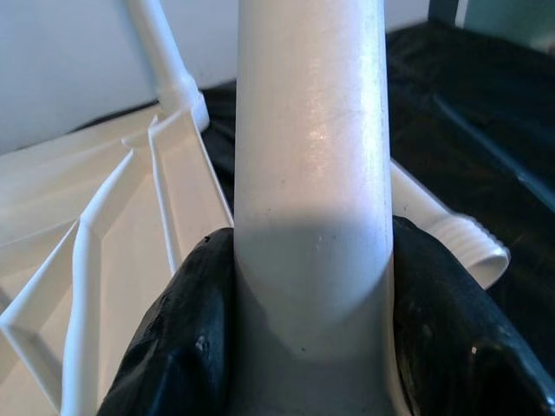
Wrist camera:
How much distance lies between the surface at (327, 167) and the surface at (288, 397), point to point? Report lengths in m. Number only.
Answer: 0.046
Guess how far the surface at (264, 368) is from the lens. Report lengths in m. Number only.
Answer: 0.070
Estimate the distance that separates the surface at (264, 368) and the surface at (275, 118). Report lengths in m. Number only.
Answer: 0.051
